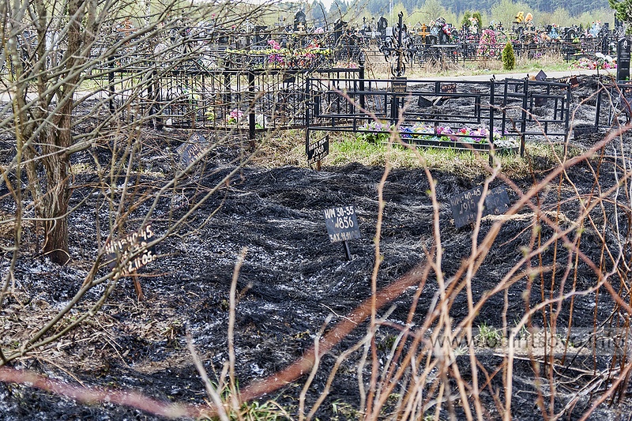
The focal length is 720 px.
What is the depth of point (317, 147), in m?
8.867
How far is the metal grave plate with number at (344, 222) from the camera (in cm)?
541.4
